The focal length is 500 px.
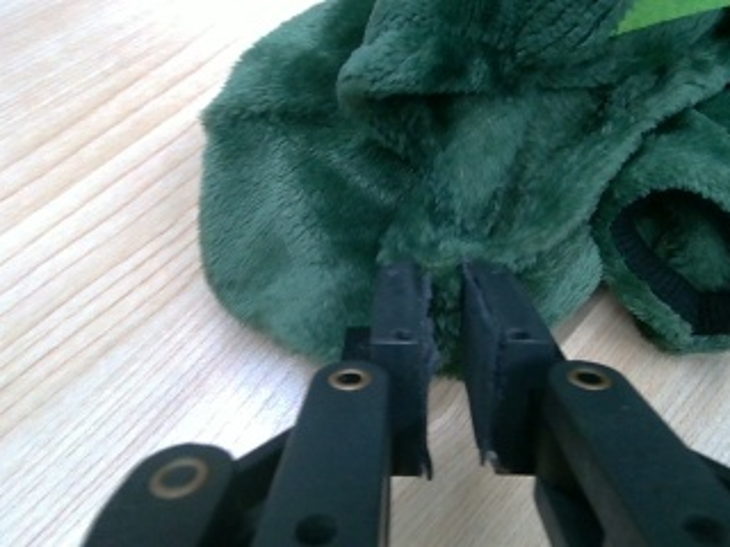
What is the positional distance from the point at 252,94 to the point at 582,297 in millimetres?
98

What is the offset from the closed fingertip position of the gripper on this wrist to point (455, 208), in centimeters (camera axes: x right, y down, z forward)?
(0.7, -2.4, 1.2)

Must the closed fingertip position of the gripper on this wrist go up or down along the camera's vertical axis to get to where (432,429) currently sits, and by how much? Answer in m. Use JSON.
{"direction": "down", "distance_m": 0.035}

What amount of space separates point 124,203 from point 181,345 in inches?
2.07

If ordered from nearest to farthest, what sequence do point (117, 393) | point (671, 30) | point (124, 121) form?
1. point (671, 30)
2. point (117, 393)
3. point (124, 121)

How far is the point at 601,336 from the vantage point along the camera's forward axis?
0.14 metres

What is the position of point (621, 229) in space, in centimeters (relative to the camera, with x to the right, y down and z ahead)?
(6.6, -1.2, 12.4)

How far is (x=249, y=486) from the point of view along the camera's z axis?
0.207 feet

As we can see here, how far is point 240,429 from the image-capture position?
0.13 m

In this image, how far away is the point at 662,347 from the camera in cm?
13.6

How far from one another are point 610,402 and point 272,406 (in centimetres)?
9.4

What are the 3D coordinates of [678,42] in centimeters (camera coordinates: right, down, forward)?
(7.7, -5.7, 11.7)

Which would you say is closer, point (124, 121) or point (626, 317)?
point (626, 317)

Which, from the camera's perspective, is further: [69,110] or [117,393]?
[69,110]

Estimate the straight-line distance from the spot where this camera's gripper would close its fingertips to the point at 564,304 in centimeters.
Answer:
3.7

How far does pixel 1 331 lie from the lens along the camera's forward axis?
0.15m

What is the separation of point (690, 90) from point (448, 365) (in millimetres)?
93

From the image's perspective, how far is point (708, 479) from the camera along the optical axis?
0.05 metres

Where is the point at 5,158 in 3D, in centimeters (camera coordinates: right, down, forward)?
(-11.9, -3.8, 17.0)

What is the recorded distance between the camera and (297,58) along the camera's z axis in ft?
0.41

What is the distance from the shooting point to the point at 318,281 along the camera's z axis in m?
0.12

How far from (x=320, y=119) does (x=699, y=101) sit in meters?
0.10

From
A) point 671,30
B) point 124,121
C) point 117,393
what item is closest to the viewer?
point 671,30

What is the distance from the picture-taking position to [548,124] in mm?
123

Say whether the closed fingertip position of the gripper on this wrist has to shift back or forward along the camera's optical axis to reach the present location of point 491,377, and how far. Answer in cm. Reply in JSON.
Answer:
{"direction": "back", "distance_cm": 3.6}

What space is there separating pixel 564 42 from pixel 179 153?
122 mm

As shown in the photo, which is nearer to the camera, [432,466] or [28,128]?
[432,466]
